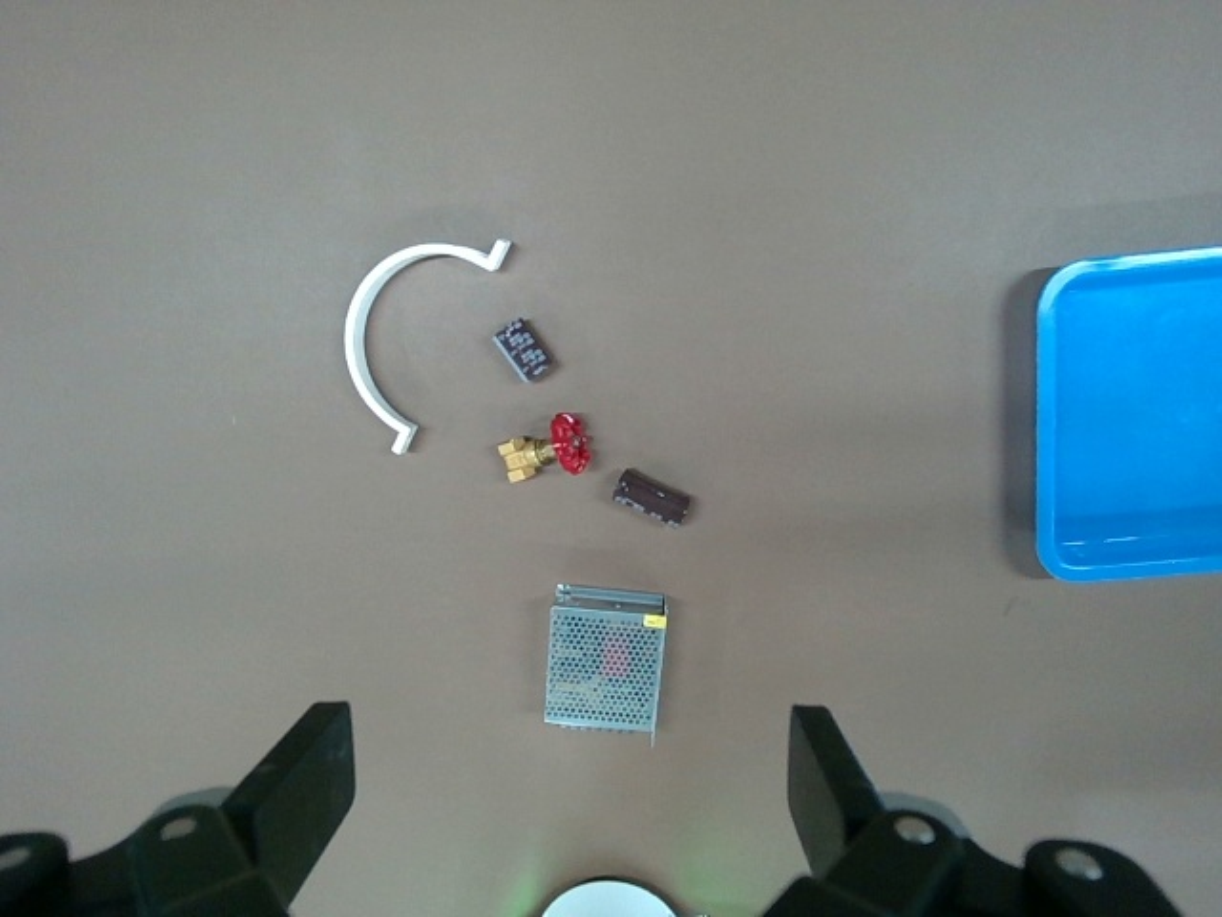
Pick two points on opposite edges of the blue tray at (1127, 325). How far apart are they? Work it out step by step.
Actual size ≈ 26.1 cm
Edges: (1129, 256), (1129, 577)
Size in the image = 577 − 256 = 321 px
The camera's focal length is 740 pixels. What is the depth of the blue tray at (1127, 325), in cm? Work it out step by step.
Depth = focal length × actual size ÷ size in the image = 740 × 26.1 ÷ 321 = 60.2 cm
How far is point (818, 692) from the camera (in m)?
0.676
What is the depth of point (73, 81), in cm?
60.3
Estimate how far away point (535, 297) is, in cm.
62.1
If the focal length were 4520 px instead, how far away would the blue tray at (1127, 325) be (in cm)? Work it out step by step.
Depth = focal length × actual size ÷ size in the image = 4520 × 26.1 ÷ 321 = 367.5 cm
